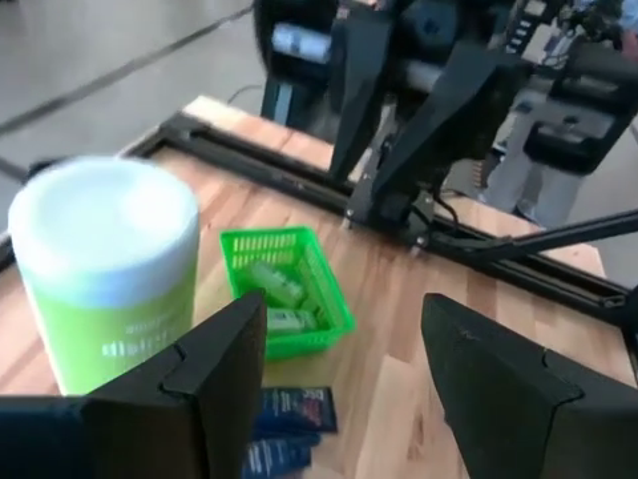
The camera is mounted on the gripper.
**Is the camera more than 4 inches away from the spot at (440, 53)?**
Yes.

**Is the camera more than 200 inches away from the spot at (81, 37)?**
No.

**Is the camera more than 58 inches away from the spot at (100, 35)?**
Yes.

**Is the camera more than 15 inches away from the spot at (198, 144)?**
Yes.

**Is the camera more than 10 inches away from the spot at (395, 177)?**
No.

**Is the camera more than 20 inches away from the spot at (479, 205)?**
Yes.

